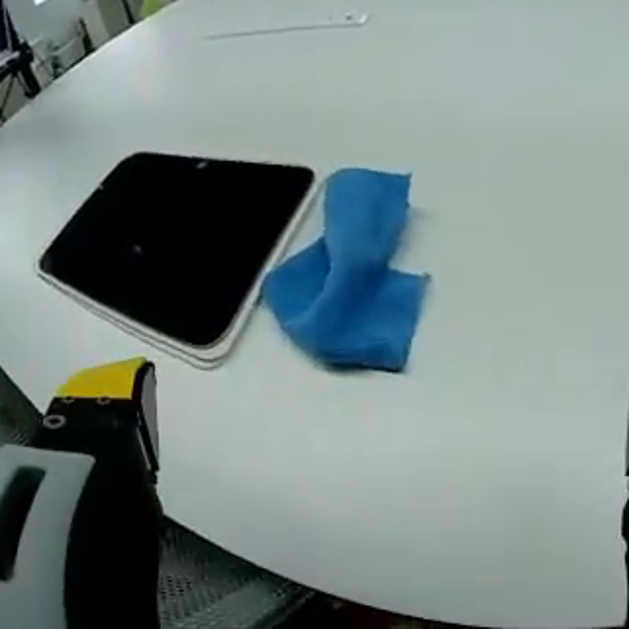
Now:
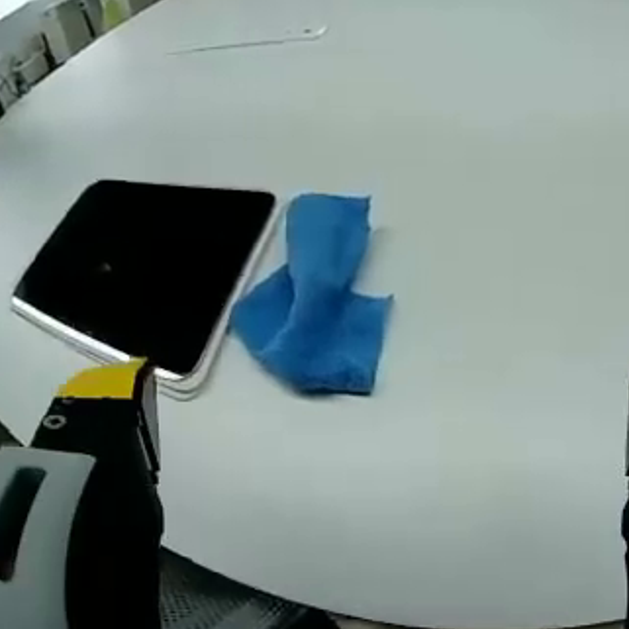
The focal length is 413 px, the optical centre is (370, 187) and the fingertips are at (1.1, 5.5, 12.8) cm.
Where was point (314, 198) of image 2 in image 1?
[354, 173]
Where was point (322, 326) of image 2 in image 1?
[356, 300]
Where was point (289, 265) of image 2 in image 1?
[325, 238]
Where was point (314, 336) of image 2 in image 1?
[348, 309]
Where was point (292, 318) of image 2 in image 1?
[327, 291]
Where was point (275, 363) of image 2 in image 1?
[305, 336]
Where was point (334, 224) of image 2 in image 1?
[373, 199]
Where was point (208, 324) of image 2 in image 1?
[238, 293]
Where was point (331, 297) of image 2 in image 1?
[367, 271]
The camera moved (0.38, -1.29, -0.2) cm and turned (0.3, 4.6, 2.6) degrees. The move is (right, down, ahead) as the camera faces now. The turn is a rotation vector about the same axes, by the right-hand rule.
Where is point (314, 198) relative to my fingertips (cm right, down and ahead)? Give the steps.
Match in image 1: (354, 173)
Lens distortion: small
Corrected for the turn = (354, 173) rotated by (-0.3, -4.6, -2.6) degrees = (320, 177)
Shift in y = 177 - 198 = -21 px
Pixels from centre = 177 - 187 = -10 px
Depth = (focal length × move down - pixels from centre × move ahead) / shift = (413 × (-1.29) - (-10) × (-0.2)) / (-21) = (-532.77 - 2) / (-21) = -534.77 / (-21) = 25.5 cm
Right of the camera = (x - centre x) × depth / focal length = (314 - 370) × 25.5 / 413 = -3.5 cm
Down from the camera = (y - centre y) × depth / focal length = (198 - 187) × 25.5 / 413 = 0.7 cm
Offset = (right, down, depth) - fingertips = (-3.5, 0.7, 25.5) - (1.1, 5.5, 12.8) = (-4.6, -4.8, 12.7) cm
Is that point where the fingertips would close? no
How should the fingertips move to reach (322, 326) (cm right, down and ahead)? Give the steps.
Match in image 1: (356, 300)
Lens distortion: too large to triangulate
Depth by eye ≈ 20.7 cm
Right of the camera ≈ -2.5 cm
Down from the camera ≈ 7.3 cm
Offset = (right, down, depth) - fingertips = (-2.5, 7.3, 20.7) - (1.1, 5.5, 12.8) = (-3.6, 1.8, 7.9) cm
Is that point where the fingertips would close? no
